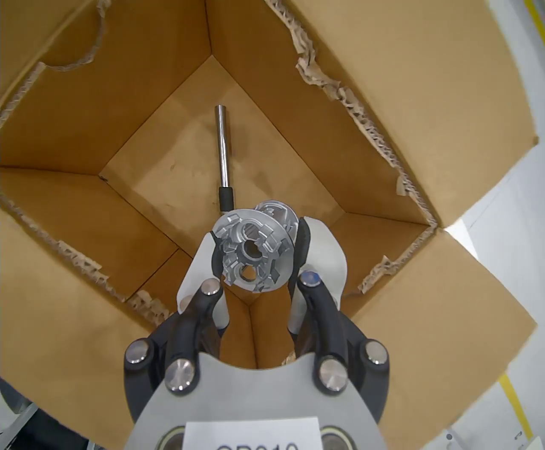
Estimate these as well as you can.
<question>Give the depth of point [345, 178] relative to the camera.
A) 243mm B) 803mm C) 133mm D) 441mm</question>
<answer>A</answer>
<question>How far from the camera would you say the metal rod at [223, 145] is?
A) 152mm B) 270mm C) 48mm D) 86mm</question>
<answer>B</answer>
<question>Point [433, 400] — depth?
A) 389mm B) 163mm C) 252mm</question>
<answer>B</answer>
